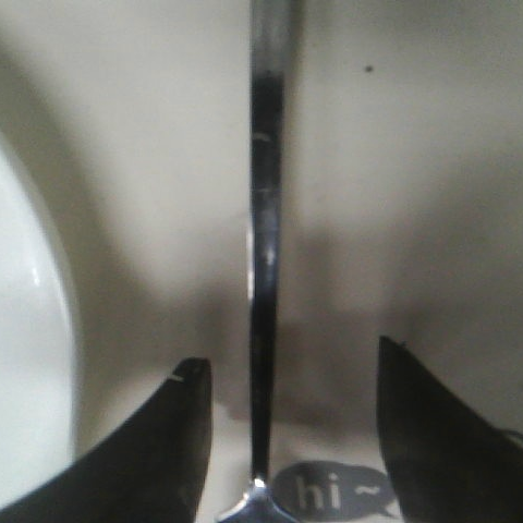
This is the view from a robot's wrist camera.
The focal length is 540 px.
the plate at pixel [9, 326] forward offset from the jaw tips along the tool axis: 0.6 inches
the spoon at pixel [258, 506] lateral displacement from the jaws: Left 0.4 inches
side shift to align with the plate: Left 2.7 inches
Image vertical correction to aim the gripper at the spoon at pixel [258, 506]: Down
